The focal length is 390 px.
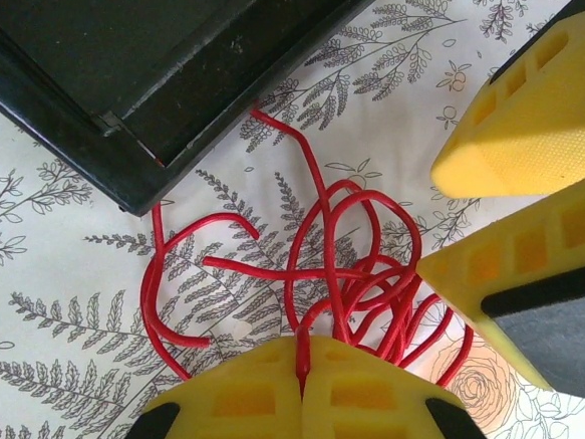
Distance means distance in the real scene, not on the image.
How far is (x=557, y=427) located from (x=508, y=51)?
0.157 metres

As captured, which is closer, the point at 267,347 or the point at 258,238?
the point at 267,347

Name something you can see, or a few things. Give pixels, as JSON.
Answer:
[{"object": "red cables", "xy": [341, 275]}]

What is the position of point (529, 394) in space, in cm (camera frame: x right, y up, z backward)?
(9.4, -6.9, -15.4)

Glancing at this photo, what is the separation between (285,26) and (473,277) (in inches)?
3.34

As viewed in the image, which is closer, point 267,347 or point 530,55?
point 267,347

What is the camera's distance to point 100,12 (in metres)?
0.136

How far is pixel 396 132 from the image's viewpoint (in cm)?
15.5

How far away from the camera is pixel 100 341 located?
0.129m

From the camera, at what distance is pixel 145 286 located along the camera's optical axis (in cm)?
13.1

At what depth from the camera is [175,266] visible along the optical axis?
0.135m

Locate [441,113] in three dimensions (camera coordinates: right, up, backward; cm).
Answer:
(6.1, 4.4, -15.9)

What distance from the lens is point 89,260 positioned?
13.1cm

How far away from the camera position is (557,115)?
10.7 cm

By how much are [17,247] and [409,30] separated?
0.167m

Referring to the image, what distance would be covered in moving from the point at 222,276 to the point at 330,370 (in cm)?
7.2

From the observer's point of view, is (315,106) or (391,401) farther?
(315,106)

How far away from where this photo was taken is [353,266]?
146mm
